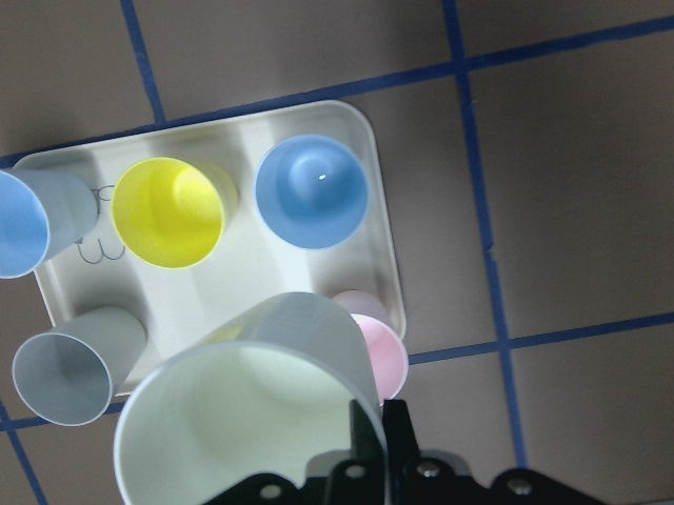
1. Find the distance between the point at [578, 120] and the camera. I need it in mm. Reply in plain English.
The camera sees the point at [578, 120] at a depth of 351mm.
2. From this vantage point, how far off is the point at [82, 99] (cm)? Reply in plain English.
From the viewpoint of this photo, the point at [82, 99] is 36.3cm away.
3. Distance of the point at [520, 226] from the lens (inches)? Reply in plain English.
In camera coordinates, the point at [520, 226] has a depth of 14.7in.
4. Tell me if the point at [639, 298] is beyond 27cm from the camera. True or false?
True
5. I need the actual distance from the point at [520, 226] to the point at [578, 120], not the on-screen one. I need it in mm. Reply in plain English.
The actual distance between the point at [520, 226] and the point at [578, 120] is close to 86mm.
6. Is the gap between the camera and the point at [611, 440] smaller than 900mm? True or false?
True
